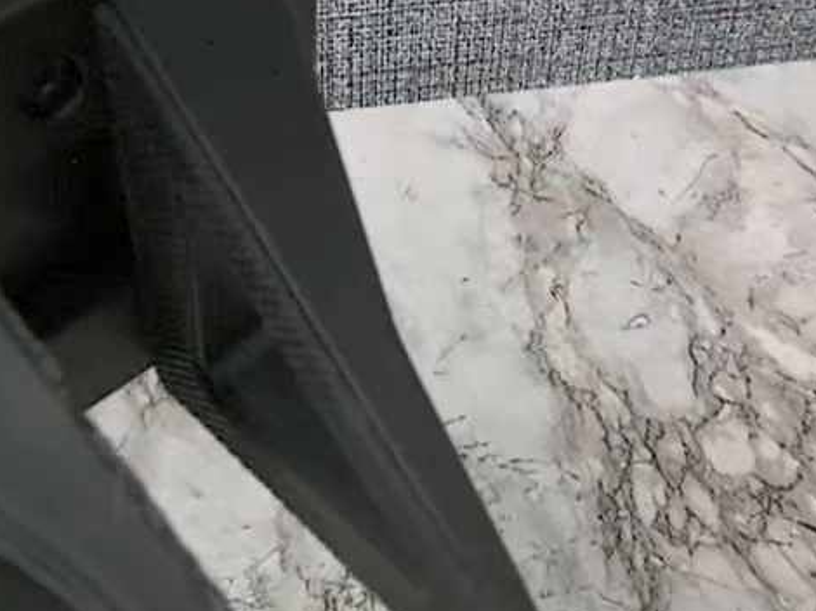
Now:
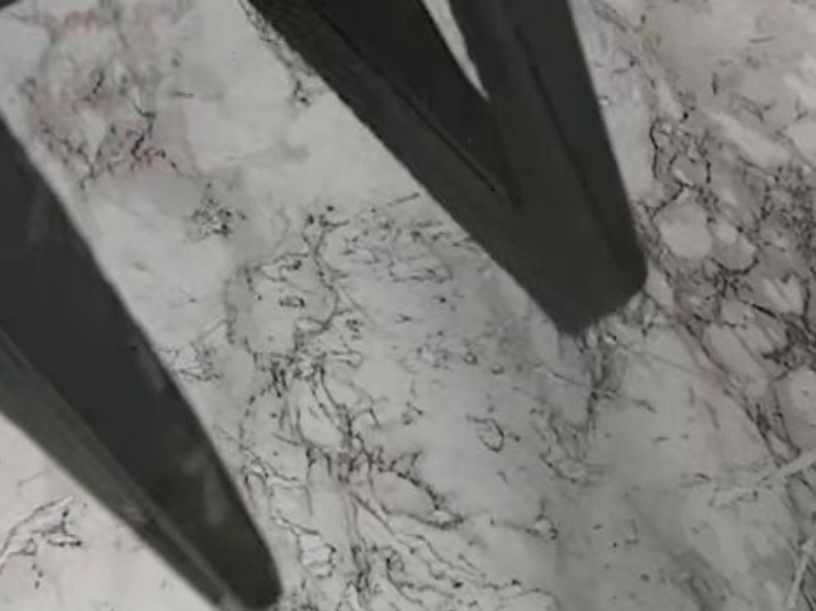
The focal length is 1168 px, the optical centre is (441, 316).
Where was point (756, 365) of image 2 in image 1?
[804, 584]
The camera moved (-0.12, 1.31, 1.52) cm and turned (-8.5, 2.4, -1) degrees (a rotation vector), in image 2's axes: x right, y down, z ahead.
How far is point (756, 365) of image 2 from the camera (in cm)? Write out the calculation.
Same point in image 1: (804, 584)
Lens distortion: small, but non-square pixels can throw off triangulation
Depth ≈ 44.0 cm
